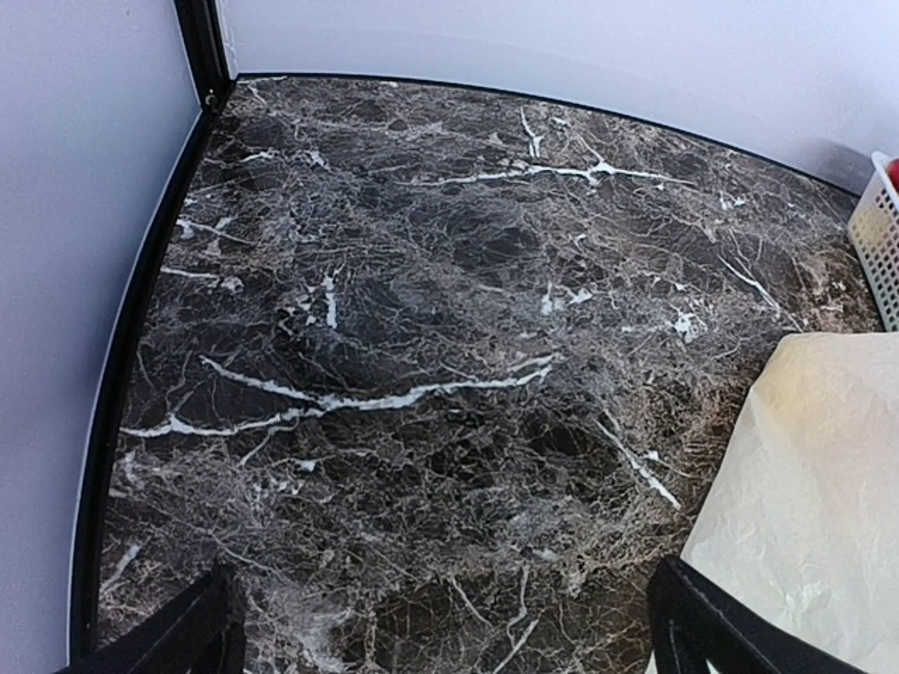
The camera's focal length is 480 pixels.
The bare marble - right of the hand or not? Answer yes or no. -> yes
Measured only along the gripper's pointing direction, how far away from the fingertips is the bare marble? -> The bare marble: 23 cm.
